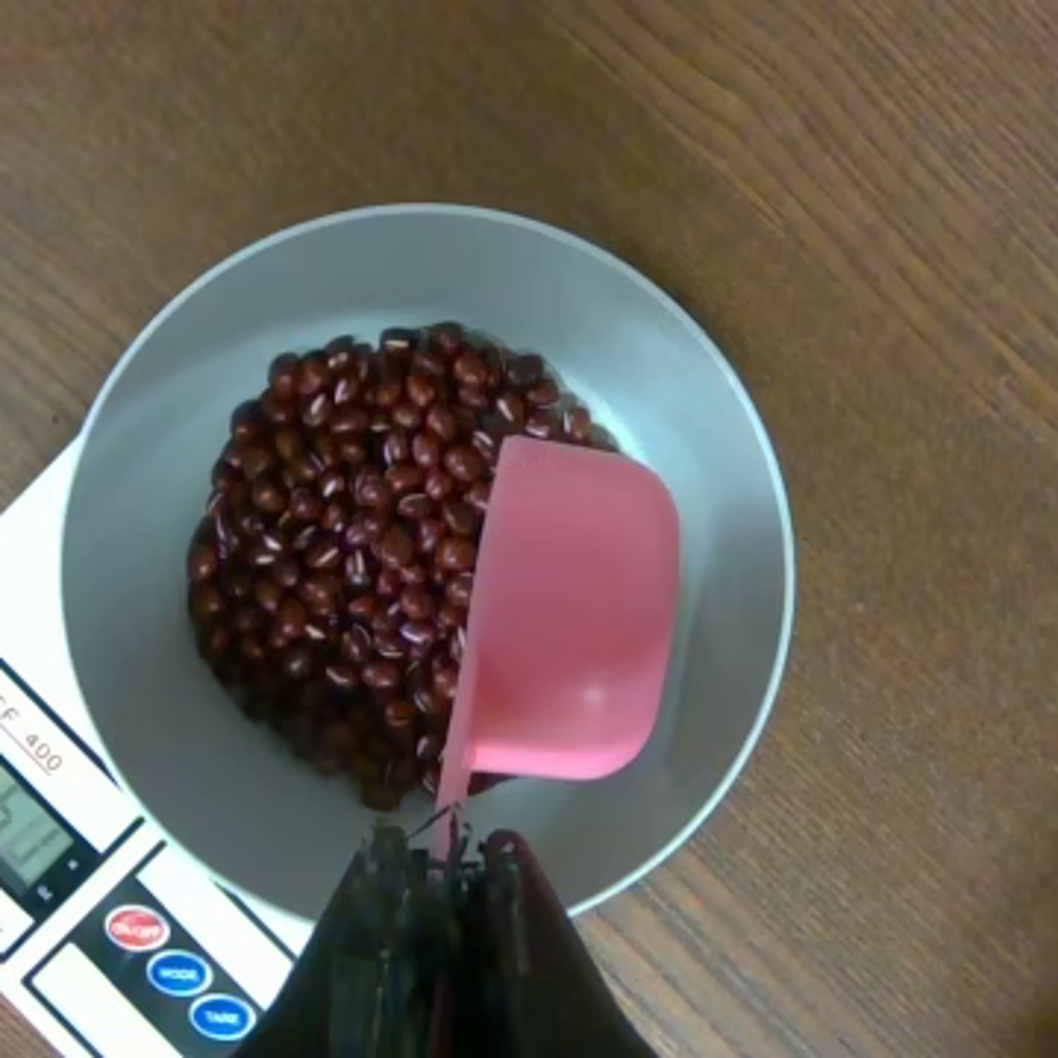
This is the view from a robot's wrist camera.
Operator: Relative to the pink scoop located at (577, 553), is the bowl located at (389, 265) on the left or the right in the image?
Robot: left
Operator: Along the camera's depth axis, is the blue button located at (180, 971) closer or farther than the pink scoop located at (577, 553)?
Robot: farther
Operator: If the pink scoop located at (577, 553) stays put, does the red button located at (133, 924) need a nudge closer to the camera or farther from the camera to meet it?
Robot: closer
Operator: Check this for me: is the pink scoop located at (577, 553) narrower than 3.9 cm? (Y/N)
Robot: Y.
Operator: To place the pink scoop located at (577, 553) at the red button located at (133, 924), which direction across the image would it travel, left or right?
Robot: left
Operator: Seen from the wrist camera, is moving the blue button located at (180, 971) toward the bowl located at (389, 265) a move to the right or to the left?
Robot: right
